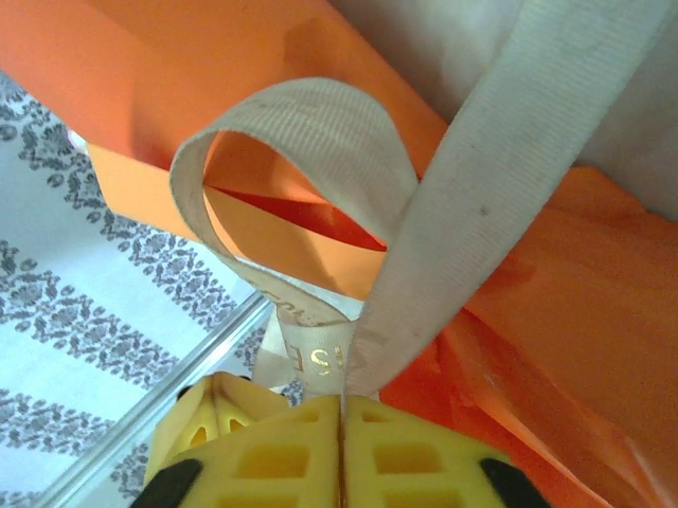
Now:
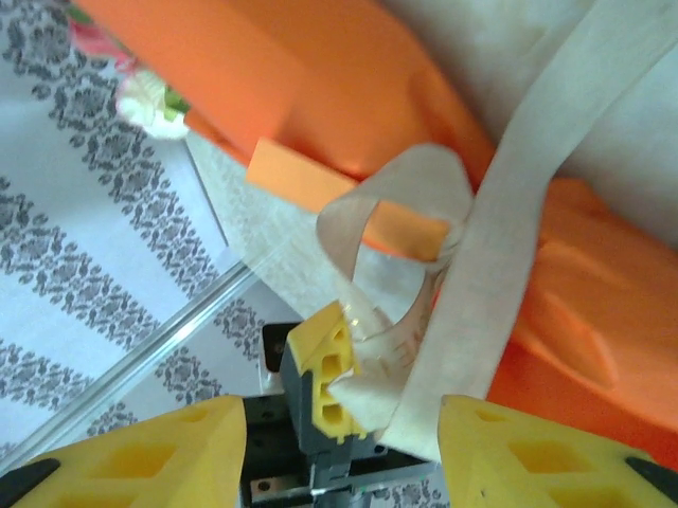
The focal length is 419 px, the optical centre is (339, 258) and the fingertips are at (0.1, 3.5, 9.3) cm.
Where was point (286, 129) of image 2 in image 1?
[137, 134]
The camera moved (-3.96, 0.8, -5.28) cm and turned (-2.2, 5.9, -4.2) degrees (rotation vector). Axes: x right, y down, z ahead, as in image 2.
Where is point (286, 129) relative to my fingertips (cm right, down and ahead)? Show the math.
Match in image 1: (137, 134)
Lens distortion: small
Corrected for the turn = (137, 134) rotated by (2.2, -5.9, 4.2) degrees = (89, 91)
Disparity in x = 89 - 286 = -197 px
Pixels from centre = 89 - 339 = -250 px
Depth = (focal length · move right - pixels from centre · move ahead) / disparity = (419 · (-3.96) - (-250) · (-5.28)) / (-197) = (-1659.24 - 1320) / (-197) = -2979.24 / (-197) = 15.1 cm
Right of the camera = (x - centre x) · depth / focal length = (286 - 339) · 15.1 / 419 = -1.9 cm
Down from the camera = (y - centre y) · depth / focal length = (129 - 258) · 15.1 / 419 = -4.6 cm
Offset = (right, down, depth) - fingertips = (-1.9, -4.6, 15.1) - (0.1, 3.5, 9.3) = (-2.0, -8.1, 5.8) cm
Would the fingertips close on that exact spot? no
